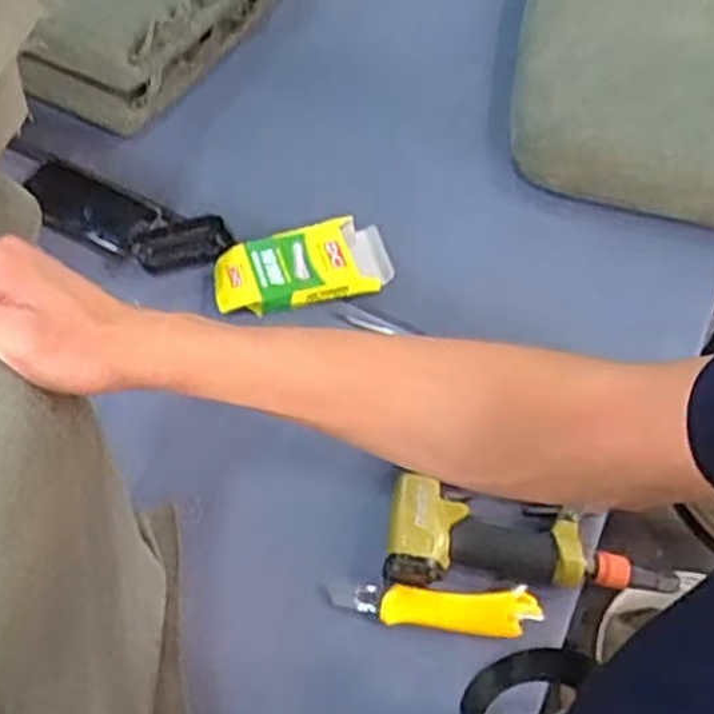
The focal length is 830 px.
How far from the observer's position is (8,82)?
1.967ft

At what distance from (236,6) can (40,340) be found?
0.81 metres

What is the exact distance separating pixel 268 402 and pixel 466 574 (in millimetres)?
393

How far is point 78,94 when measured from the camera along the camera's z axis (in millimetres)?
951

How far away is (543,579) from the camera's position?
0.75 metres

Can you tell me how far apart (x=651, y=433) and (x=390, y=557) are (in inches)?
14.86

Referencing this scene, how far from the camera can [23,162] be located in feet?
3.23

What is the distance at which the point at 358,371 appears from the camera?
42.0cm

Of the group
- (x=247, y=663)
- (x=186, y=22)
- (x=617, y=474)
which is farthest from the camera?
(x=186, y=22)

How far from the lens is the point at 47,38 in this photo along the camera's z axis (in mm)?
905

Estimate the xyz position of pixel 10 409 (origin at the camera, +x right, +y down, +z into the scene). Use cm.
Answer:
(-16.1, 2.4, 37.2)

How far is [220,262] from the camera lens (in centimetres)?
88.8

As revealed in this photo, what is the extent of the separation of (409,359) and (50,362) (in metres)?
0.18

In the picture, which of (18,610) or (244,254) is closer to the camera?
(18,610)

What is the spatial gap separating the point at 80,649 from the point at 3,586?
5.07 inches

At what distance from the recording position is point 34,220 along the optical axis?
0.71 metres

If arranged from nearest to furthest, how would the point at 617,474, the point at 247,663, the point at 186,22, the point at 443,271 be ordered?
the point at 617,474
the point at 247,663
the point at 186,22
the point at 443,271

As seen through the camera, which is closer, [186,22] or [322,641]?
[322,641]

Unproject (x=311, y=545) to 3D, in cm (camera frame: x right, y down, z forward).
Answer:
(-4.1, 16.8, 73.3)

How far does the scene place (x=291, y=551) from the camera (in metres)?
0.73

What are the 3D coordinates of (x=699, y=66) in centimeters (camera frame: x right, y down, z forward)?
(42.3, -36.1, 107.7)

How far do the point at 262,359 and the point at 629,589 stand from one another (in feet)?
1.64

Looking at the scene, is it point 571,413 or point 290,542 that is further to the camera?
point 290,542
